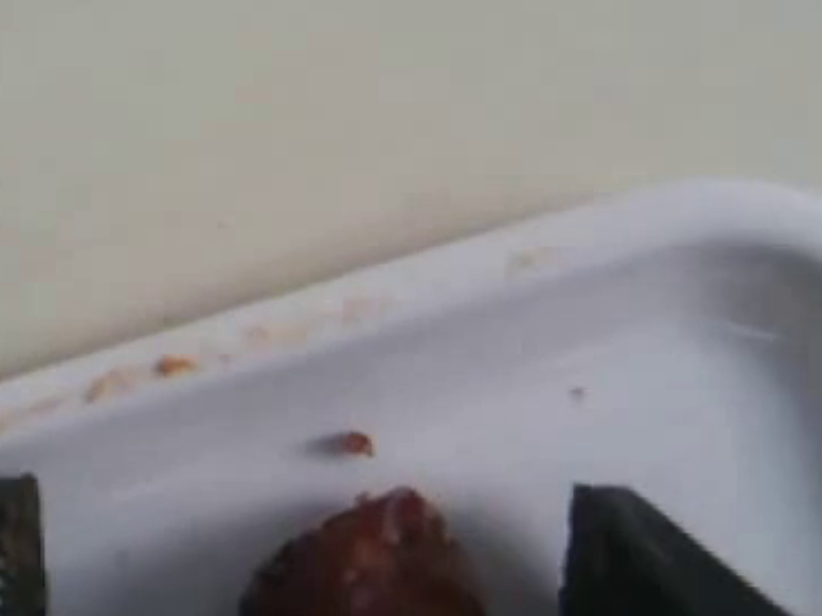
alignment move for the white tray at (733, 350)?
Right by 4.8 centimetres, up by 1.8 centimetres
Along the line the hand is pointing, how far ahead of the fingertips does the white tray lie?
1.6 centimetres
